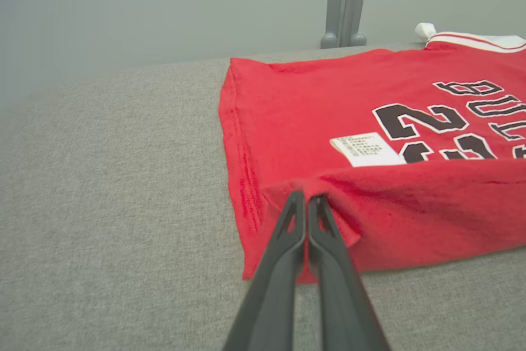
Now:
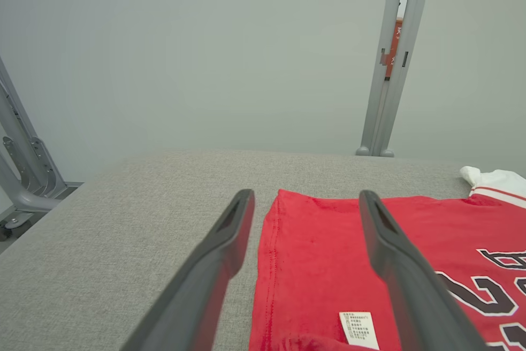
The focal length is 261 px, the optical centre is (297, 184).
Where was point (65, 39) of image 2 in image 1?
out of view
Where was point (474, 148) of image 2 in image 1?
[458, 20]
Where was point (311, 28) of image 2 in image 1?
out of view
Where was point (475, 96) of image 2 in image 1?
out of view
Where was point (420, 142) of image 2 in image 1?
[396, 20]
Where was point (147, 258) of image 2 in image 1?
[64, 261]
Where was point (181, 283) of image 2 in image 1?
on the gripper
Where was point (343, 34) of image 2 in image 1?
out of view
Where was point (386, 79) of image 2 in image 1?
out of view
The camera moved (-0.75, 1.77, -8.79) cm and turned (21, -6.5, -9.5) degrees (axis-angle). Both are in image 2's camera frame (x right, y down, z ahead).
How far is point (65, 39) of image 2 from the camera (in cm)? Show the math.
Same point in image 1: out of view, so can't triangulate
Estimated depth ≈ 61.8 cm
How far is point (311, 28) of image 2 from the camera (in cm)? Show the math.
Same point in image 1: out of view, so can't triangulate
Estimated depth ≈ 60.2 cm
